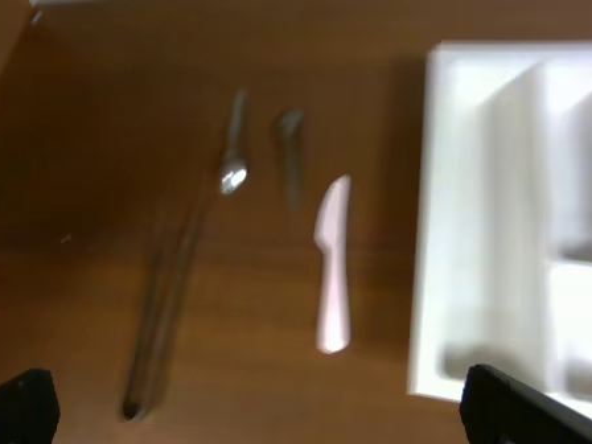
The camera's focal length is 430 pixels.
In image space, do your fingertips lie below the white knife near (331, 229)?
Yes
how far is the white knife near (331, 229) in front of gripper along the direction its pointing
12.4 in
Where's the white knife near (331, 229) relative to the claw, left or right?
Right
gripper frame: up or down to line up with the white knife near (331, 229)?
Down
